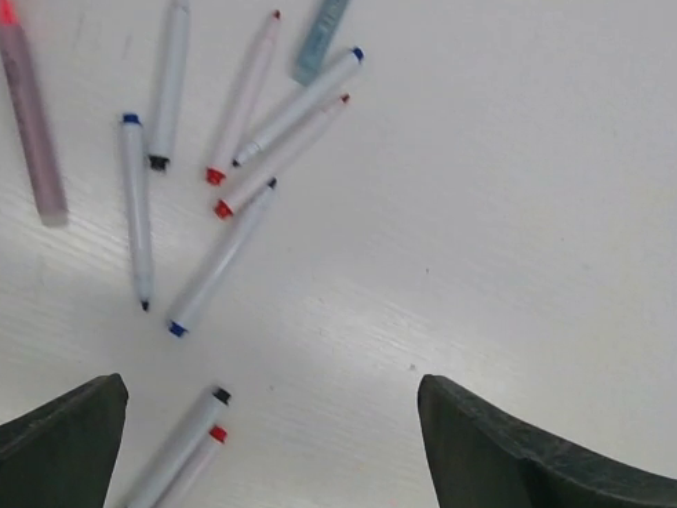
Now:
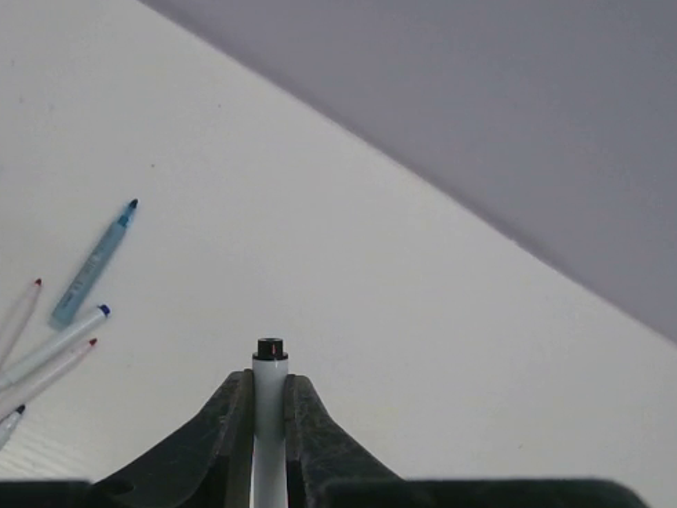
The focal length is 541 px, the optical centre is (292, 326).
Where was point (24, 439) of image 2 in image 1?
[278, 222]
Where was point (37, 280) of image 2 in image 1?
[276, 13]
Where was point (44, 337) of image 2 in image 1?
[289, 91]
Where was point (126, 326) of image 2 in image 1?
[380, 79]
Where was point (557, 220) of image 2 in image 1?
out of view
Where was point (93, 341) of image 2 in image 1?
[344, 98]
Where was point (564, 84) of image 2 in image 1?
out of view
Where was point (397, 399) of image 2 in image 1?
out of view
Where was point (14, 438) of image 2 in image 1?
[268, 219]
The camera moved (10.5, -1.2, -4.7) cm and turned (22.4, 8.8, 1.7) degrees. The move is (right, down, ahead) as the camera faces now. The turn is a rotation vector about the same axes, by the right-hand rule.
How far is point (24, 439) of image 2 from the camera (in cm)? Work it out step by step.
In image 1: (278, 222)
Lens distortion: small
Corrected for the turn = (278, 222) rotated by (-22.4, -8.8, -1.7) degrees = (193, 438)
Parallax in x = 193 - 24 = 169 px
Pixels from centre = 193 - 292 = -99 px
Depth = (focal length * move right - pixels from centre * move ahead) / parallax = (541 * 10.5 - (-99) * (-4.7)) / 169 = (5680.5 - 465.3) / 169 = 5215.2 / 169 = 30.9 cm
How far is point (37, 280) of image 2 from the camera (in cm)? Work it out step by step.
In image 1: (276, 13)
Lens distortion: small
Corrected for the turn = (276, 13) rotated by (-22.4, -8.8, -1.7) degrees = (193, 253)
Parallax in x = 193 - 37 = 156 px
Pixels from centre = 193 - 292 = -99 px
Depth = (focal length * move right - pixels from centre * move ahead) / parallax = (541 * 10.5 - (-99) * (-4.7)) / 156 = (5680.5 - 465.3) / 156 = 5215.2 / 156 = 33.4 cm
